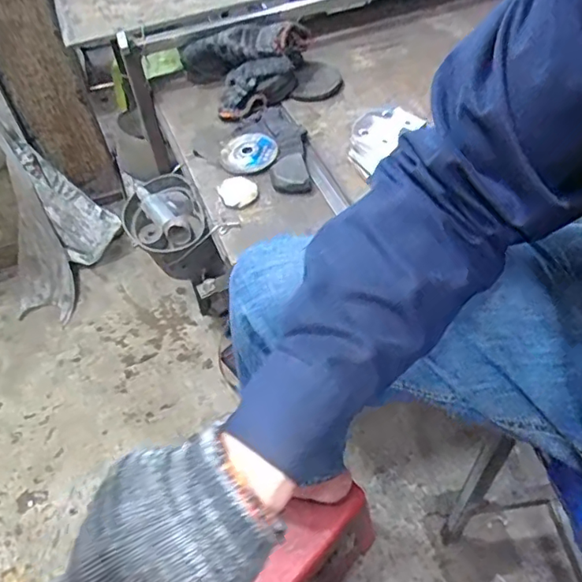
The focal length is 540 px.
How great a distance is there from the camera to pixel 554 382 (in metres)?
0.42

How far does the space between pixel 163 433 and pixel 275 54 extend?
82.7 centimetres

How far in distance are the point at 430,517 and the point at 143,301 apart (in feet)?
2.89

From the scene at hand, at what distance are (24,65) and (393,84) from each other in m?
1.14

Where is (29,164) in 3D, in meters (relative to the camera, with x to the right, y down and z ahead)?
(-0.673, -0.326, 1.380)

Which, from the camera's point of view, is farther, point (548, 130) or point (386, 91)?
point (386, 91)

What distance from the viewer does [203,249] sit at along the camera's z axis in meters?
0.76

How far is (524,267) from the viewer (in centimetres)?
42.6

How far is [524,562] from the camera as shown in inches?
39.01

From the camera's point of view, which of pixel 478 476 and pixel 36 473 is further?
pixel 36 473

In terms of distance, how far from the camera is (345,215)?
393 millimetres

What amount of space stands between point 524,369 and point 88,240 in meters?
1.28

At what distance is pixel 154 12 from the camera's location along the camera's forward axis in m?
0.88

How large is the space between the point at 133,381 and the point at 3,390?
0.32 m

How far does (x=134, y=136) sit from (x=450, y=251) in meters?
0.82

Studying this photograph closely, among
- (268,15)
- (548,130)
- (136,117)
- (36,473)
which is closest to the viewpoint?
(548,130)

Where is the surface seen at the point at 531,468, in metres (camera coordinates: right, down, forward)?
(0.394, 0.292, 0.880)

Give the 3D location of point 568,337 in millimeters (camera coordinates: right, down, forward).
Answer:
(212, 35, 410)

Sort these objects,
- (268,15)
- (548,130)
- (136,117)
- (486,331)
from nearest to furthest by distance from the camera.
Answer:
(548,130) < (486,331) < (268,15) < (136,117)

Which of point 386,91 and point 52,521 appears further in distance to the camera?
point 52,521

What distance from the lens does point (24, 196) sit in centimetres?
133.3

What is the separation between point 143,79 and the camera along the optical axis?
0.88 m

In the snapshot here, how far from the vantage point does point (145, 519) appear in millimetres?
285
